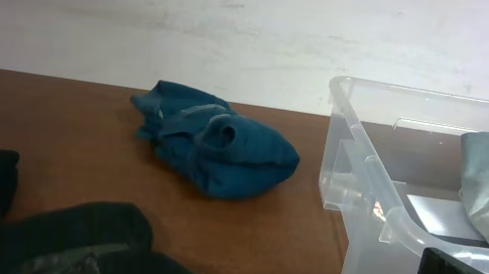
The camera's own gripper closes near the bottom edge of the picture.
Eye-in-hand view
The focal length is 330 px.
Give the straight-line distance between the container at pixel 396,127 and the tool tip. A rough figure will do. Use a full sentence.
The distance from the fingertips to the container is 15in.
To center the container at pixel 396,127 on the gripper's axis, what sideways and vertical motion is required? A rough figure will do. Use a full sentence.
The sideways and vertical offset from the gripper's axis to the container at pixel 396,127 is 7in to the right and 3in down.
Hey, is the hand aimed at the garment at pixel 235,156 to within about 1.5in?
No.
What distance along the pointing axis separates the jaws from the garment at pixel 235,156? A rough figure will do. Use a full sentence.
Looking down the gripper's axis, the fingertips are behind the garment at pixel 235,156 by 10in.
